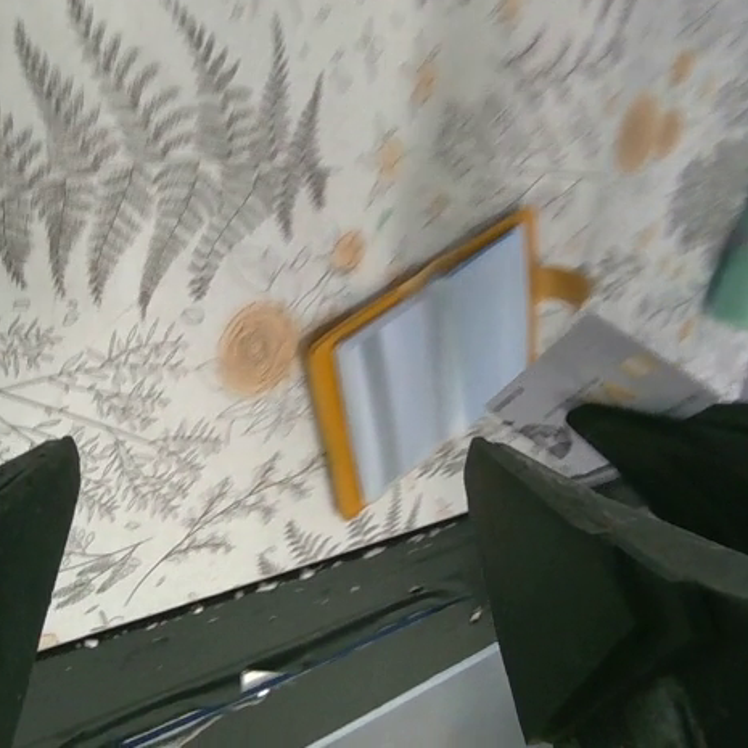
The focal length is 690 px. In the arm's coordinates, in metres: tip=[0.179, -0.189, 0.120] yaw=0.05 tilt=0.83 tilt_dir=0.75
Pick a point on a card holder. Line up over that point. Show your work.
Card holder: pixel (410, 361)
Going straight down, the gripper lands at: (70, 334)
Gap right in the image ≈ 0.158 m
Gap up in the image ≈ -0.044 m
Image right, in the arm's axes = (cos(yaw), sin(yaw)) = (cos(0.05), sin(0.05)) = (0.999, 0.050)
Image up, in the arm's axes = (-sin(yaw), cos(yaw)) = (-0.050, 0.999)
Move = gap right · image right + gap up · image up = 0.158 · (0.999, 0.050) + (-0.044) · (-0.050, 0.999) = (0.160, -0.036) m
Target = tip + move = (0.179, -0.189) + (0.160, -0.036) = (0.339, -0.225) m
Distance to move = √(0.160² + (-0.036)²) = 0.164 m
Already lined up (within 0.02 m)? 0.164 ≥ 0.02, so no
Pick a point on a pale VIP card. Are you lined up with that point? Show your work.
Pale VIP card: pixel (595, 369)
Going straight down, the gripper lands at: (70, 334)
Gap right in the image ≈ 0.161 m
Gap up in the image ≈ -0.022 m
Image right, in the arm's axes = (cos(yaw), sin(yaw)) = (cos(0.05), sin(0.05)) = (0.999, 0.050)
Image up, in the arm's axes = (-sin(yaw), cos(yaw)) = (-0.050, 0.999)
Move = gap right · image right + gap up · image up = 0.161 · (0.999, 0.050) + (-0.022) · (-0.050, 0.999) = (0.162, -0.014) m
Target = tip + move = (0.179, -0.189) + (0.162, -0.014) = (0.341, -0.203) m
Distance to move = √(0.162² + (-0.014)²) = 0.163 m
Lined up (within 0.02 m)? 0.163 ≥ 0.02, so no
